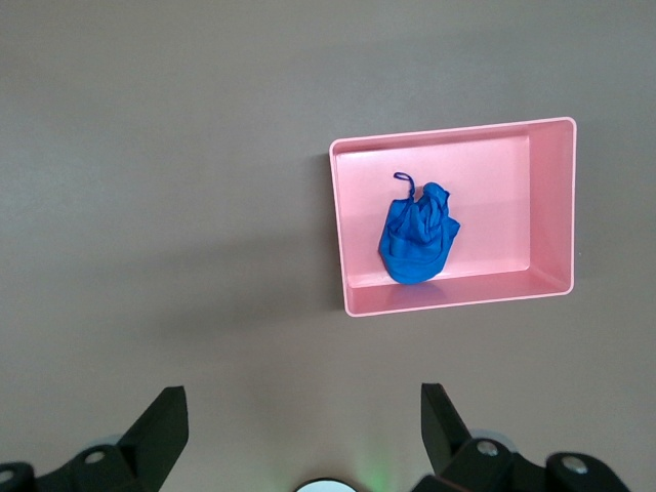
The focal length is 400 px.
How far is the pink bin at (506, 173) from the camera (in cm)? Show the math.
True size ≈ 33.3 cm
Edge pixels: (339, 228), (573, 206)
Apparent size = √((573 - 339)² + (228 - 206)²) = 235 px
Depth = focal length × true size / apparent size = 400 × 33.3 / 235 = 56.7 cm
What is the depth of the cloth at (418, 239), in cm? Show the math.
True size ≈ 16.2 cm
Edge pixels: (409, 283), (430, 183)
Apparent size = √((430 - 409)² + (283 - 183)²) = 102 px
Depth = focal length × true size / apparent size = 400 × 16.2 / 102 = 63.5 cm
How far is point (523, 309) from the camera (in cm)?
65.4
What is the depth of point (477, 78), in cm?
58.0
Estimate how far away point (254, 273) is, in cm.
63.8
